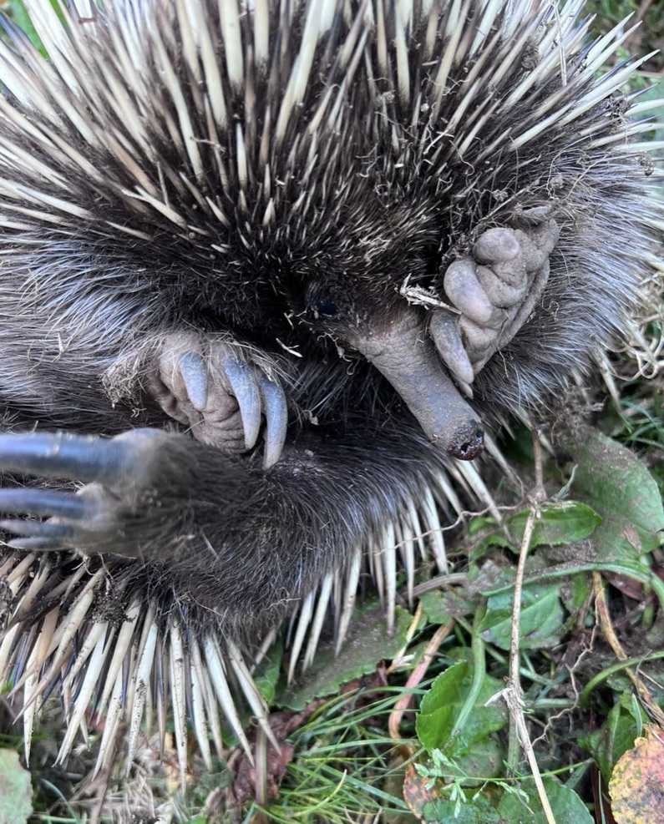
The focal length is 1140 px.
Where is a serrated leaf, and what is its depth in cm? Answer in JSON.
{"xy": [351, 657], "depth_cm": 46.6}
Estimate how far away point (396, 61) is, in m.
0.360
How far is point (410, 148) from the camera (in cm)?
37.0
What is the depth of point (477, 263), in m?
0.385
